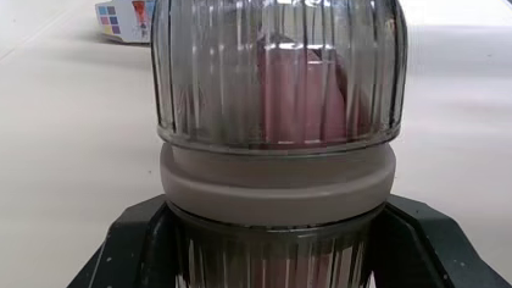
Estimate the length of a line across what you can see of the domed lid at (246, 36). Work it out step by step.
Actual size: about 4.2 cm
Edge pixels: (152, 34), (406, 41)
Size in the image = sqrt((406 - 152)^2 + (41 - 34)^2) = 254 px
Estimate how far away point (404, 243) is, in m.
0.076
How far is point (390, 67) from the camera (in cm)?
7.6
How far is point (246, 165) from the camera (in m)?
0.074
